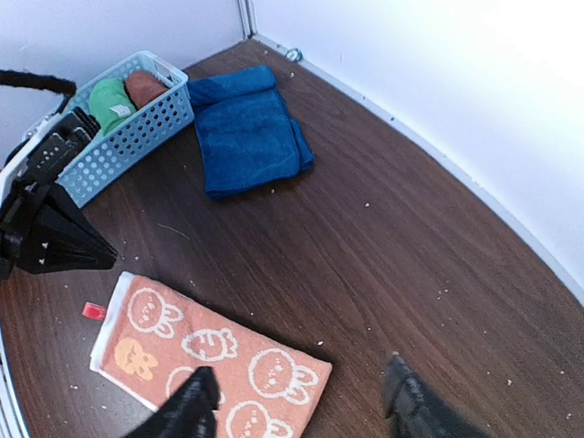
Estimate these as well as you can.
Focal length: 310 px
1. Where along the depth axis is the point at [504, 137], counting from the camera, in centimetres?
The point at [504, 137] sits about 32.5cm away.
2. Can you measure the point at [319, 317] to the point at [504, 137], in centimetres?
Straight line: 31.8cm.
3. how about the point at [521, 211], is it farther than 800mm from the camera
no
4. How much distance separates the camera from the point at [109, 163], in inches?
Somewhere near 16.0in.
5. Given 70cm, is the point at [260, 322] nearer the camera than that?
yes
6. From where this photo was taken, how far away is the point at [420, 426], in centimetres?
Approximately 5.7cm.
